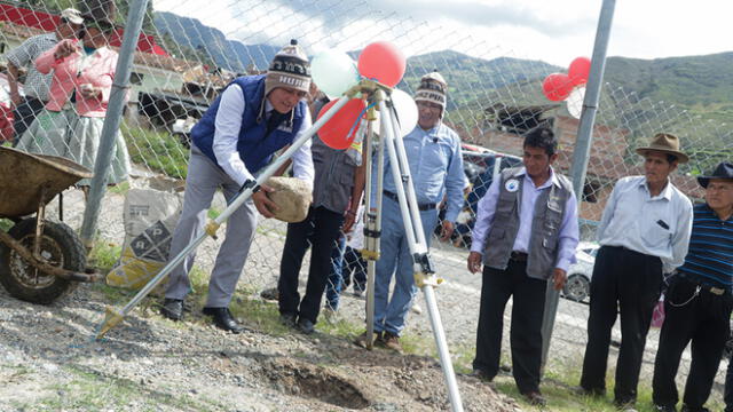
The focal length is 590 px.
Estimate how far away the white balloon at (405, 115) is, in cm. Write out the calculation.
Edge pixels: (395, 88), (408, 134)
Actual size ≈ 29.4 cm
Apparent size = √((408 − 395)² + (134 − 88)²) = 48 px
Distance from the camera = focal length × actual size ÷ apparent size = 590 × 29.4 ÷ 48 = 361.4 cm
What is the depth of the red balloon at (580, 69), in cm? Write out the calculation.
Edge pixels: (579, 56), (579, 86)
Actual size ≈ 21.8 cm
Apparent size = 86 − 56 = 30 px
Distance from the camera = focal length × actual size ÷ apparent size = 590 × 21.8 ÷ 30 = 428.7 cm
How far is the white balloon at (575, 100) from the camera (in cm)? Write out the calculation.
Edge pixels: (582, 86), (576, 119)
Actual size ≈ 24.5 cm
Apparent size = √((582 − 576)² + (119 − 86)²) = 34 px
Distance from the camera = focal length × actual size ÷ apparent size = 590 × 24.5 ÷ 34 = 425.1 cm
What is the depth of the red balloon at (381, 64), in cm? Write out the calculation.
Edge pixels: (359, 54), (404, 72)
Actual size ≈ 28.9 cm
Apparent size = √((404 − 359)² + (72 − 54)²) = 48 px
Distance from the camera = focal length × actual size ÷ apparent size = 590 × 28.9 ÷ 48 = 355.2 cm
